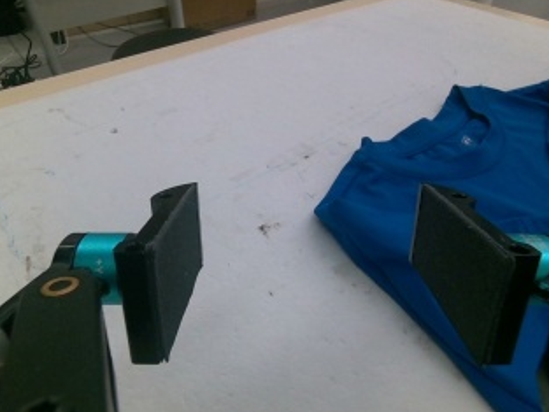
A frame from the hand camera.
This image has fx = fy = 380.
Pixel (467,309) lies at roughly 8 centimetres from the camera.
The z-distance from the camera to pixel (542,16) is 240 centimetres.
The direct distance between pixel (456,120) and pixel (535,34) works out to 27 centimetres.
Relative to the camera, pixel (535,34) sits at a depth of 46 centimetres.
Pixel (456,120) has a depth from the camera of 31 centimetres.
